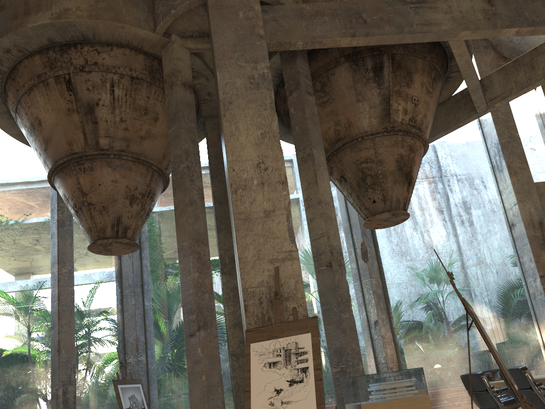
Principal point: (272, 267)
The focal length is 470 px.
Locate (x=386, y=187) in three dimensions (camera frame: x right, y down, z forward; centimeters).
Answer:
(192, -135, 791)

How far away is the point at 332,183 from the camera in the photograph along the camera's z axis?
164 feet

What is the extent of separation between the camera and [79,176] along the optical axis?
733cm

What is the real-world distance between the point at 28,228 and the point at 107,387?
16814 mm

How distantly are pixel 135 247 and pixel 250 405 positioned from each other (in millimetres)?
4781

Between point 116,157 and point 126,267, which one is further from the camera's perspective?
point 126,267

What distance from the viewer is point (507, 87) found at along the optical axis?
345 inches

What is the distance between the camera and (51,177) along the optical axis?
7.73 metres

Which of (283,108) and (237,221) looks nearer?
(237,221)

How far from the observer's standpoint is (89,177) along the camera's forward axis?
288 inches

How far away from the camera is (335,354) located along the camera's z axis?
20.0 feet

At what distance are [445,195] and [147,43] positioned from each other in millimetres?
50045

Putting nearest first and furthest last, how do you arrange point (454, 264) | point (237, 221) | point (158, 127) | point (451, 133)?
point (237, 221)
point (158, 127)
point (451, 133)
point (454, 264)

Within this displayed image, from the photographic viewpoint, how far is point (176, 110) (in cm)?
685

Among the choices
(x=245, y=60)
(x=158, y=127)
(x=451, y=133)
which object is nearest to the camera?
(x=245, y=60)

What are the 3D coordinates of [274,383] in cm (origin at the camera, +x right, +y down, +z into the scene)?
(2, 98, 395)

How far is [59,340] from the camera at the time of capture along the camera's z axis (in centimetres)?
861

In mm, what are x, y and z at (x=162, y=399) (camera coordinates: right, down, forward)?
(-8555, 10170, 36234)

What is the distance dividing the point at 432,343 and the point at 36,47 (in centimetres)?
4318

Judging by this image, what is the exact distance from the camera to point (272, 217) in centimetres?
491

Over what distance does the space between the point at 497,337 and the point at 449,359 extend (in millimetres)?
9424

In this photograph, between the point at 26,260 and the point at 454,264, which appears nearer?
the point at 26,260

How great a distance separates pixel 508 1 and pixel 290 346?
659 cm
